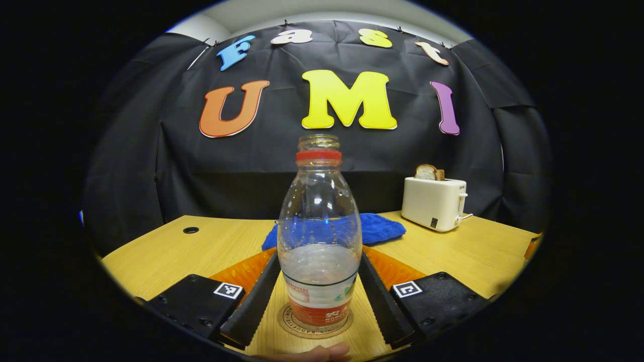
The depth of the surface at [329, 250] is 9 centimetres.
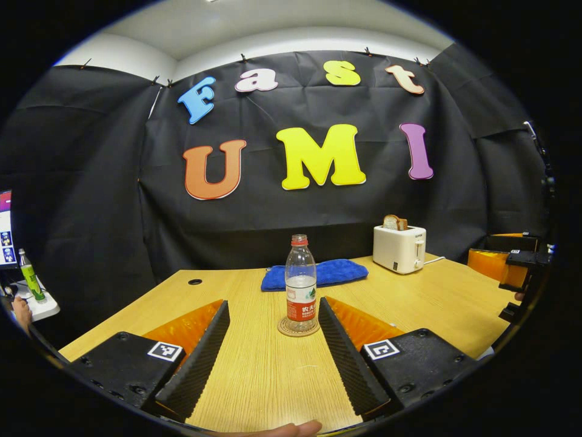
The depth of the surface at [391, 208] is 69 centimetres.
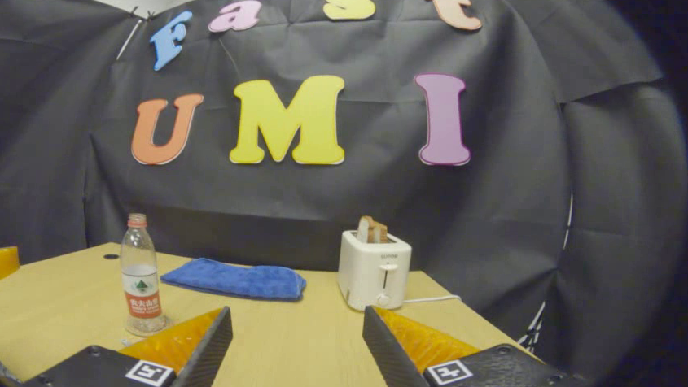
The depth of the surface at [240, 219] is 80 centimetres.
